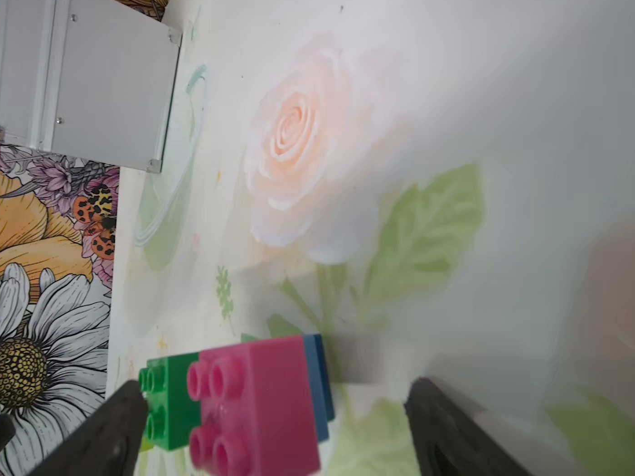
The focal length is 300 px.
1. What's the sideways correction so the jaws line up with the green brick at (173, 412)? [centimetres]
Should be 4.2 centimetres to the left.
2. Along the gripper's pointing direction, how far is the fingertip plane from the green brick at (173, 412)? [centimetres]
Estimated 1.4 centimetres.
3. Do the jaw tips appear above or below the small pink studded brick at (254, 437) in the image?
The jaw tips appear above the small pink studded brick at (254, 437) in the image.
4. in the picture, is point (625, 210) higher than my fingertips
Yes.
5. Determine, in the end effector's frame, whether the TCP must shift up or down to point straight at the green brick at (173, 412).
It's down.
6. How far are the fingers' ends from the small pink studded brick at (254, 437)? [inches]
It's 0.5 inches.
